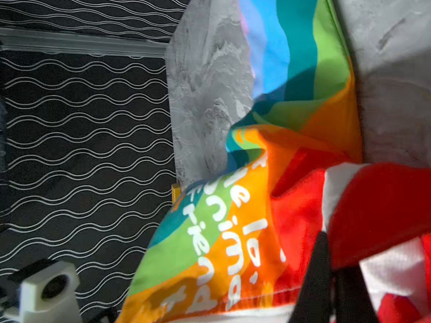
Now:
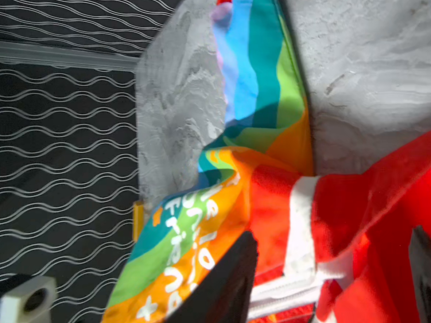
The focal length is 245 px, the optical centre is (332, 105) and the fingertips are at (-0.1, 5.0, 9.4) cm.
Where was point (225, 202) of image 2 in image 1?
[256, 186]
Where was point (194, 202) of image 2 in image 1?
[216, 188]
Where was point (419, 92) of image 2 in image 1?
out of view
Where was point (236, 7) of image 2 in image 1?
out of view
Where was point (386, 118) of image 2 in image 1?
out of view
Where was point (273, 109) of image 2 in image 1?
[309, 76]
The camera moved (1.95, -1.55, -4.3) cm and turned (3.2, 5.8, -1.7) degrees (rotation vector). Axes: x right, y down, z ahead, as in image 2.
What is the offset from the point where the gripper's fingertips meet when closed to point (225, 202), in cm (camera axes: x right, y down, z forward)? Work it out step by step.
Same point in image 1: (256, 186)
Lens distortion: small
Corrected for the turn = (256, 186) rotated by (-3.2, -5.8, 1.7) degrees = (223, 202)
Disparity in x = 223 - 225 = -2 px, too small to triangulate
Depth: about 20.8 cm
Right of the camera: about -9.1 cm
Down from the camera: about 7.7 cm
From the fingertips = (right, down, depth) - fingertips = (-9.1, 7.7, 20.8) - (-0.1, 5.0, 9.4) = (-9.0, 2.7, 11.4) cm
Between the fingers? no
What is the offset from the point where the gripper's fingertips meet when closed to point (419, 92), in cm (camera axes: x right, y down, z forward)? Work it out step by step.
Same point in image 1: out of view, so can't triangulate
Depth: about 15.2 cm
Right of the camera = (x - centre x) * depth / focal length = (419 - 332) * 15.2 / 245 = 5.4 cm
Down from the camera = (y - centre y) * depth / focal length = (92 - 105) * 15.2 / 245 = -0.8 cm
From the fingertips = (right, down, depth) - fingertips = (5.4, -0.8, 15.2) - (-0.1, 5.0, 9.4) = (5.5, -5.8, 5.8) cm
Between the fingers? no
